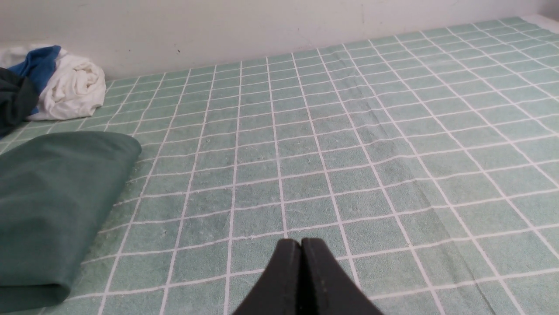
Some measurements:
the spot at pixel 260,238 observed depth - 34.7 centimetres.
point-to-point distance the spot at pixel 292,114–the spot at pixel 376,207 - 22.0 centimetres.
the spot at pixel 546,169 ↔ the spot at pixel 288,168 distance - 24.7 centimetres.
the spot at pixel 546,169 depth value - 37.1 centimetres.
dist the spot at pixel 358,119 to the spot at pixel 500,33 - 36.6 centimetres.
